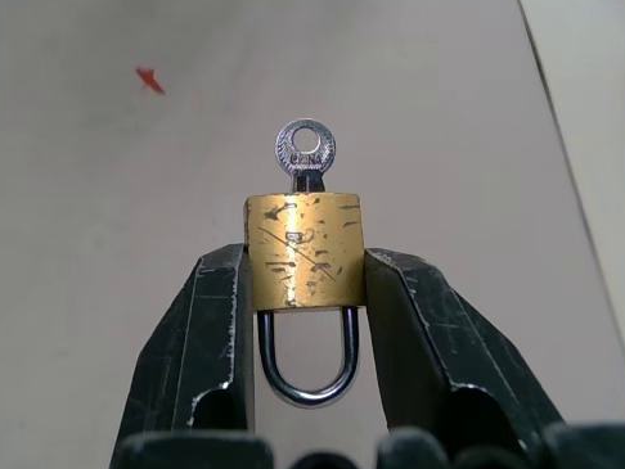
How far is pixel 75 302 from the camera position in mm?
164

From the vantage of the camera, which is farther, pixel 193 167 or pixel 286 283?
pixel 193 167

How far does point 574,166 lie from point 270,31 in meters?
0.174

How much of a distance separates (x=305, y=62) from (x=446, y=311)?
18.8cm

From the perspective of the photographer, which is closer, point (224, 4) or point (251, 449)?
point (251, 449)

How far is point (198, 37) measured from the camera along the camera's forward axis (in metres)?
0.221

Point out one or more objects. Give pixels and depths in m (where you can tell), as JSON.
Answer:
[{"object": "key", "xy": [304, 150], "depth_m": 0.121}, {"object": "silvery shackle", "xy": [306, 361]}]

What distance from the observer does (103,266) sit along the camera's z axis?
17.2 cm

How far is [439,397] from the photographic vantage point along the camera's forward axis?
0.066 metres

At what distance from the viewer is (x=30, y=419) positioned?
14.6 cm

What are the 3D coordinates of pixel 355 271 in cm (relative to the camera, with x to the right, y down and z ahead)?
(0.9, 0.7, 10.3)

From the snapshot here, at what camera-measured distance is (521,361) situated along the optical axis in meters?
0.069

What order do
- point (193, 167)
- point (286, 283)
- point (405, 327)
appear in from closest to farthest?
1. point (405, 327)
2. point (286, 283)
3. point (193, 167)

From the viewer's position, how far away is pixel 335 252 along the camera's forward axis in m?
0.101

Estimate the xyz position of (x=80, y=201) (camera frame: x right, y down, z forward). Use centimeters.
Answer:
(-8.4, -1.2, 17.7)

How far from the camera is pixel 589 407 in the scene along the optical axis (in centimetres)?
22.8

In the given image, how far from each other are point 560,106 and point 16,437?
0.990ft

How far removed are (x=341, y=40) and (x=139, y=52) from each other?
9.8 centimetres
